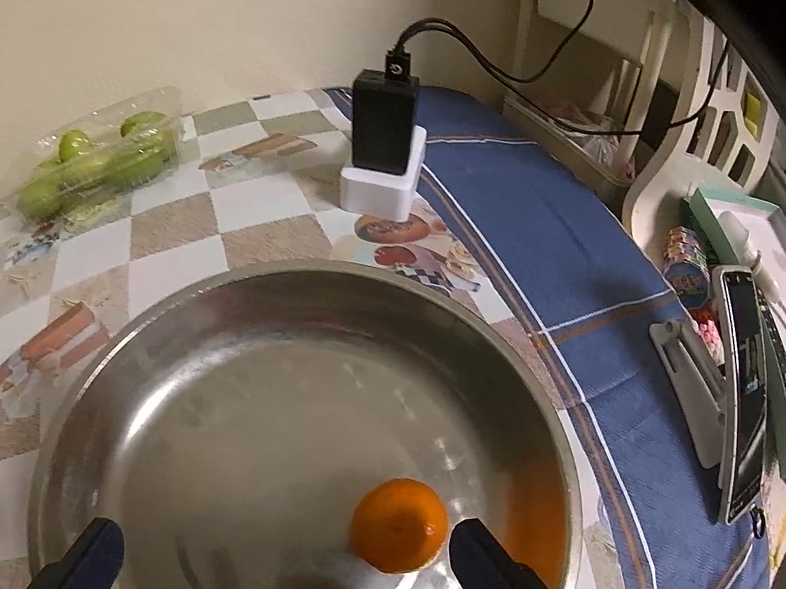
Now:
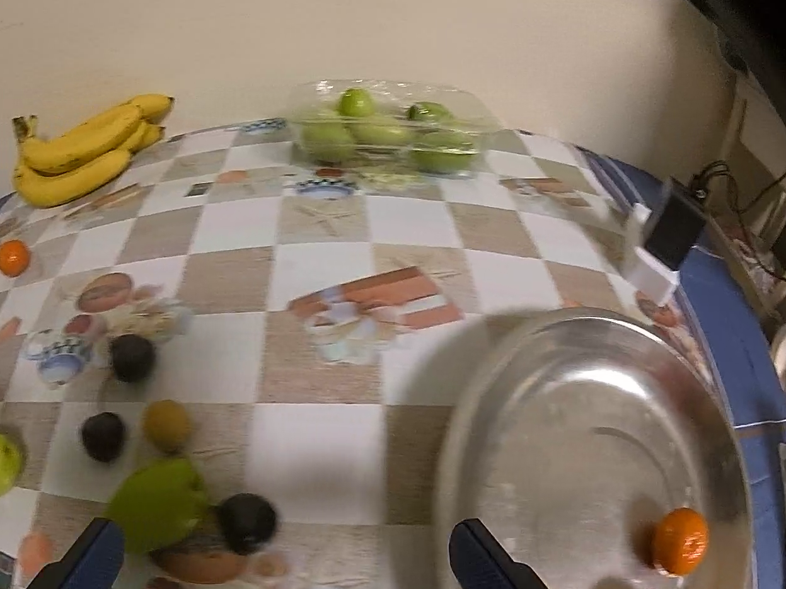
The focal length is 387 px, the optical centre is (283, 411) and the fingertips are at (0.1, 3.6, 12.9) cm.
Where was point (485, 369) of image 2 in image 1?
[71, 399]
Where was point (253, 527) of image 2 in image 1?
out of view
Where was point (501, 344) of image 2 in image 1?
[93, 368]
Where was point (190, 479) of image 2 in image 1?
out of view
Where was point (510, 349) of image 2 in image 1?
[93, 373]
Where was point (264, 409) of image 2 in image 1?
out of view
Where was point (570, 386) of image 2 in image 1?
[211, 372]
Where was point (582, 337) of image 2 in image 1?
[199, 316]
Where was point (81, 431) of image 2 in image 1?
out of view
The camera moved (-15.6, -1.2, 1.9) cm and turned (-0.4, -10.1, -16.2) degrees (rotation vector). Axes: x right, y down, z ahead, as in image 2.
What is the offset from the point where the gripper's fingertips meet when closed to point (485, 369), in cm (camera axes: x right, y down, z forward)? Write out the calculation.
In image 1: (71, 399)
Lens distortion: too large to triangulate
Depth ≈ 15.8 cm
Right of the camera ≈ 9.1 cm
Down from the camera ≈ -1.9 cm
From the fingertips = (right, down, depth) - fingertips = (9.1, -1.9, 15.8) - (0.1, 3.6, 12.9) = (9.0, -5.5, 2.9) cm
Would closing now pinch that exact spot? no
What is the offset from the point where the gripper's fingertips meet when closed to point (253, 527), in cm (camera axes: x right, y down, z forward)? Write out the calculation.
In image 1: out of view, so can't triangulate
Depth ≈ 15.7 cm
Right of the camera ≈ -1.3 cm
Down from the camera ≈ 4.9 cm
From the fingertips = (right, down, depth) - fingertips = (-1.3, 4.9, 15.7) - (0.1, 3.6, 12.9) = (-1.4, 1.3, 2.8) cm
Would closing now pinch that exact spot? no
